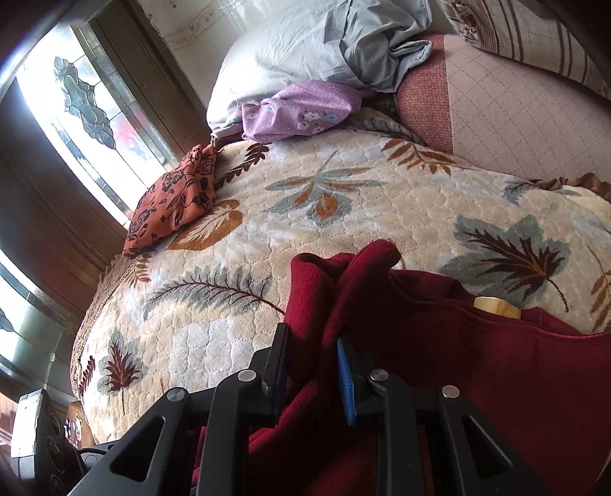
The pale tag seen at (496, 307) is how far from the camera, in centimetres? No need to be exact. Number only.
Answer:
14
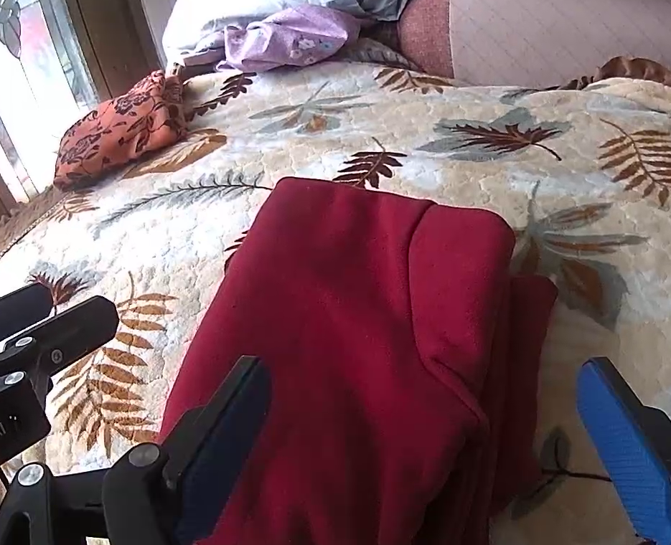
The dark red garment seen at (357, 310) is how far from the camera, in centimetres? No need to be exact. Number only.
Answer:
25
